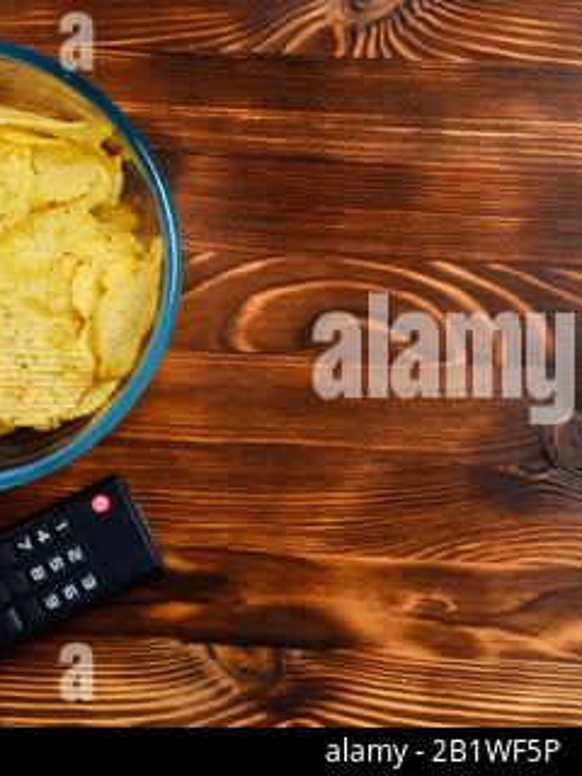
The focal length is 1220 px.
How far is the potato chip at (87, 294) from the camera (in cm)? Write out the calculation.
Edges: (85, 263), (85, 318)
Real span ~ 3.6 cm
Apparent span = 318 - 263 = 55 px
Distance = focal length * real span / apparent span = 1220 * 3.6 / 55 = 79.9 cm
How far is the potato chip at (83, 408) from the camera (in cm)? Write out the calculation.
Edges: (47, 430), (117, 380)
Real span ~ 5.8 cm
Apparent span = sqrt((117 - 47)**2 + (430 - 380)**2) = 86 px
Distance = focal length * real span / apparent span = 1220 * 5.8 / 86 = 82.3 cm
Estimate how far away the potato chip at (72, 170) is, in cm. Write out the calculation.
Edges: (33, 174), (122, 174)
Real span ~ 5.7 cm
Apparent span = 122 - 33 = 89 px
Distance = focal length * real span / apparent span = 1220 * 5.7 / 89 = 78.1 cm
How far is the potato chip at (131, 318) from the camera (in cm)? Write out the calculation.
Edges: (157, 239), (97, 378)
Real span ~ 9.9 cm
Apparent span = sqrt((157 - 97)**2 + (378 - 239)**2) = 151 px
Distance = focal length * real span / apparent span = 1220 * 9.9 / 151 = 80.0 cm
